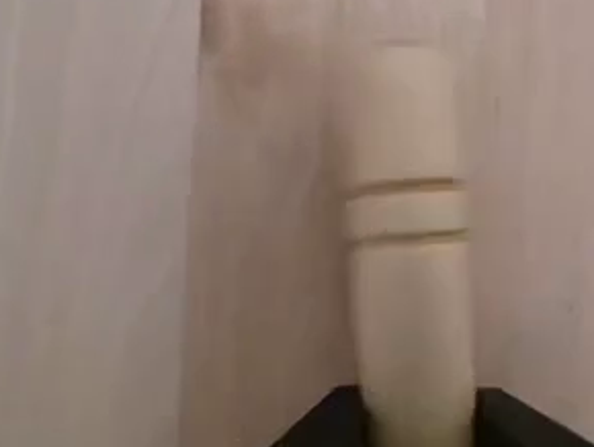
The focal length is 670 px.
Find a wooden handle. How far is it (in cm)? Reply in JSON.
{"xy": [406, 216], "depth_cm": 9.3}
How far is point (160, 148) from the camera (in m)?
0.10
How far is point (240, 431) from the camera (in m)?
0.11
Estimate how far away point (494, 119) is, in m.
0.11
